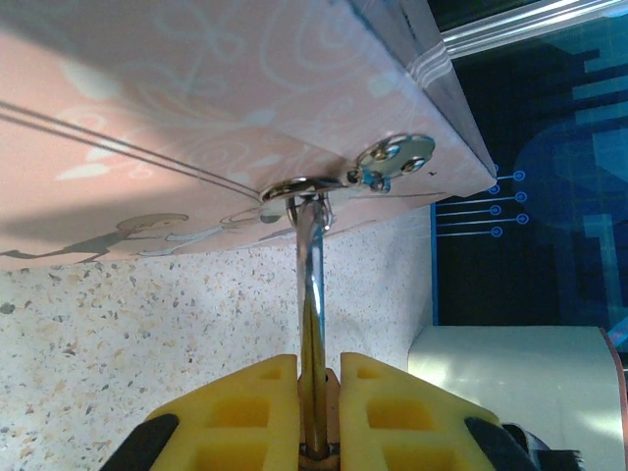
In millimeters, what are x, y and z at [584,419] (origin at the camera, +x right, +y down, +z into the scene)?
(255, 174, 356)

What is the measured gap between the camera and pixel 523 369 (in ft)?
1.281

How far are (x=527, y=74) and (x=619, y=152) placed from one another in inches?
7.90

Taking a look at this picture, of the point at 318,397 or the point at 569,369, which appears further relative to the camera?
the point at 569,369

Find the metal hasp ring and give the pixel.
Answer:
[295, 187]

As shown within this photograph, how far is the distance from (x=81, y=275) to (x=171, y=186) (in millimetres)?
92

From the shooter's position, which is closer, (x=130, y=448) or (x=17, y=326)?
(x=130, y=448)

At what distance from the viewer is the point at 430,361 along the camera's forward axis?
17.33 inches

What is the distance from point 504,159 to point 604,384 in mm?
401

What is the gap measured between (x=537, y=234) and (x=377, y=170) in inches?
24.65

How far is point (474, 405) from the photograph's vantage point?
2.60 inches

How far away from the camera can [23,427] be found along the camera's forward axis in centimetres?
11.5

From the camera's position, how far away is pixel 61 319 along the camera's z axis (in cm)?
12.6

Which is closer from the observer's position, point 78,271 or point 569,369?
point 78,271

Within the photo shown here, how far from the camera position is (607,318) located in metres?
0.528

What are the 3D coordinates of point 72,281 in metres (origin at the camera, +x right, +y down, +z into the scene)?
(-0.083, 0.016, 0.130)

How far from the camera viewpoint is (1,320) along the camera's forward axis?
11.2 cm

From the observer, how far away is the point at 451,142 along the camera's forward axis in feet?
0.242
